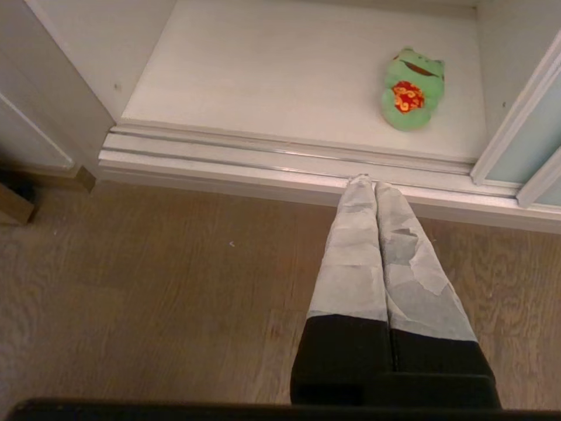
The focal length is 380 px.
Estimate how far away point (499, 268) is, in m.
0.741
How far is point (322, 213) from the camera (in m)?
0.779
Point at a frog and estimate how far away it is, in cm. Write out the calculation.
Location: (414, 79)
Edge pixels: (395, 127), (426, 56)
Size in pixels = sqrt((426 - 395)^2 + (127 - 56)^2) = 77 px
True size ≈ 15.9 cm
Distance = focal length * true size / size in pixels = 380 * 15.9 / 77 = 78.5 cm
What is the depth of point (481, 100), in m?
0.823
